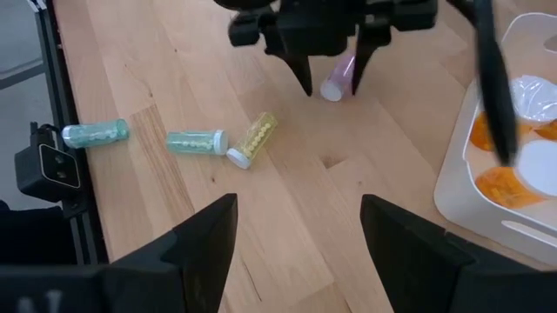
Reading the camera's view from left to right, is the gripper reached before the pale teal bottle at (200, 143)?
no
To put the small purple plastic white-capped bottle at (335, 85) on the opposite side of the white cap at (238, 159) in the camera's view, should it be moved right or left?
left
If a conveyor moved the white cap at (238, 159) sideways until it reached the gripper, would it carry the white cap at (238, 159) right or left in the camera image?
right
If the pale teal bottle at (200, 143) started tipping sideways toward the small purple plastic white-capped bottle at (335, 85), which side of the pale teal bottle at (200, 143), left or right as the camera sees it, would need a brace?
right
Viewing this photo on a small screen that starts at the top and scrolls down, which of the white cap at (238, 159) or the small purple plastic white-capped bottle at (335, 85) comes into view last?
the white cap
